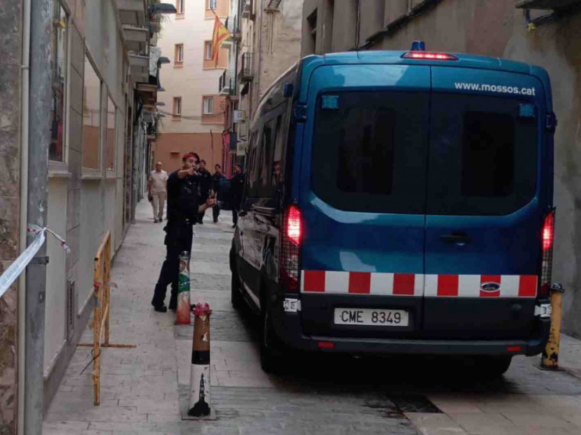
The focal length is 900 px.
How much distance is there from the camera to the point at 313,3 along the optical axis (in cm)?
2579

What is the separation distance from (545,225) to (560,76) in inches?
152

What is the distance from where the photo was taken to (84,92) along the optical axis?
8.12m

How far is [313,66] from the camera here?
21.5 feet

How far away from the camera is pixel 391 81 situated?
6536 mm

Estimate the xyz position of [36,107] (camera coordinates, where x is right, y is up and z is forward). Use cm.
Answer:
(-122, 53, 432)

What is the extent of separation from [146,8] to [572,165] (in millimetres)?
8933

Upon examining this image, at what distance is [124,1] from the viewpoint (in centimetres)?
1431

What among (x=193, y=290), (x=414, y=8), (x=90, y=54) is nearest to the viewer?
(x=90, y=54)

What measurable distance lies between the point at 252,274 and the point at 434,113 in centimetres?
256

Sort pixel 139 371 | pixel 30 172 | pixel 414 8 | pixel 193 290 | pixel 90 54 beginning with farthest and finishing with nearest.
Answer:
pixel 414 8
pixel 193 290
pixel 90 54
pixel 139 371
pixel 30 172

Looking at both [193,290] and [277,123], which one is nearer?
[277,123]

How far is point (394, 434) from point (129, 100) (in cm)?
1675

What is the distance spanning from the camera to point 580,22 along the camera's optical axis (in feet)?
31.5

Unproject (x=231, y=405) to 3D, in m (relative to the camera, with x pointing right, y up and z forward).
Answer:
(-0.41, -1.32, 6.33)

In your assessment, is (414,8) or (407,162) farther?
(414,8)

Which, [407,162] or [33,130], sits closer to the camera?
[33,130]

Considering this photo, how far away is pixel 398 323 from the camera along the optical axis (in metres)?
6.55

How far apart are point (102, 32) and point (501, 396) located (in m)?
6.48

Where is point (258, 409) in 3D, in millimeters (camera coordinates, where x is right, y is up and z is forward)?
(-219, -1333, 6253)

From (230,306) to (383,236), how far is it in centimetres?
480

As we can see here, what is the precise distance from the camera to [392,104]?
655 cm

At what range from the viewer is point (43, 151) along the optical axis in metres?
4.34
